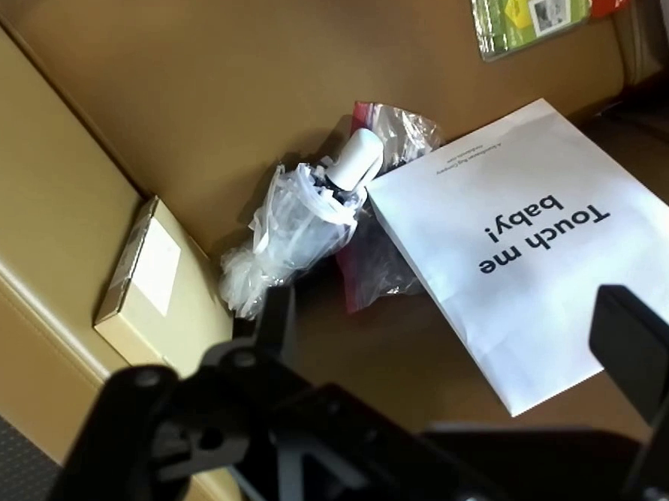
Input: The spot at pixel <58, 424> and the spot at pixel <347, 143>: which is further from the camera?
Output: the spot at pixel <347, 143>
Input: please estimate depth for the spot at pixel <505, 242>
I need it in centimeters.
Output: roughly 52.7 cm
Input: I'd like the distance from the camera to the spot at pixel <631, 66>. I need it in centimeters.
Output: roughly 65.8 cm
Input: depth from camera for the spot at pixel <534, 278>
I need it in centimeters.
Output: roughly 49.6 cm
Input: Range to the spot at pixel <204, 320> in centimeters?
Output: roughly 61.0 cm
